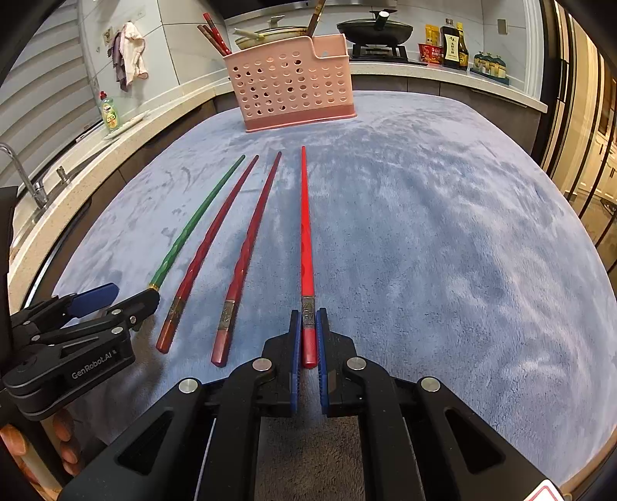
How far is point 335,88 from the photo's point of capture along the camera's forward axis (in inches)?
11.40

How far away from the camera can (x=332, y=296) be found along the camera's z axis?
0.442ft

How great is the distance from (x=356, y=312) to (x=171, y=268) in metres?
0.15

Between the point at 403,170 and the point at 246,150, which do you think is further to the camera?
the point at 246,150

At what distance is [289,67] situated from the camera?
26.2 centimetres

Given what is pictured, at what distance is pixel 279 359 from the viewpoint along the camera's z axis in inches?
3.21

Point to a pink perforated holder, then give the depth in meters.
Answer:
(292,81), 0.280 meters

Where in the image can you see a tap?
(22,173)

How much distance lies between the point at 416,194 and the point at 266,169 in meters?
0.16

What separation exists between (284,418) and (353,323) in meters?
0.06

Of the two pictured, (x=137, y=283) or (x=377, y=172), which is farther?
(x=377, y=172)

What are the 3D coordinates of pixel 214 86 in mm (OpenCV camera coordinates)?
(-349, -631, 651)

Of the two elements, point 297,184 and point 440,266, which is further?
point 297,184

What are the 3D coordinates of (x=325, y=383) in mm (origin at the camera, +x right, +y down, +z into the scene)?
(5, 40, 70)

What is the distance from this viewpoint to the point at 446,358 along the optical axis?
0.10 meters

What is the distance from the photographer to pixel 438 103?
37.4cm

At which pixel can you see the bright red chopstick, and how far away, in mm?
(305, 230), 169 mm

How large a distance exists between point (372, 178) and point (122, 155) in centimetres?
51.2

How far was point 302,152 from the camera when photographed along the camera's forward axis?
254mm

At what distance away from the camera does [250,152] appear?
0.938ft
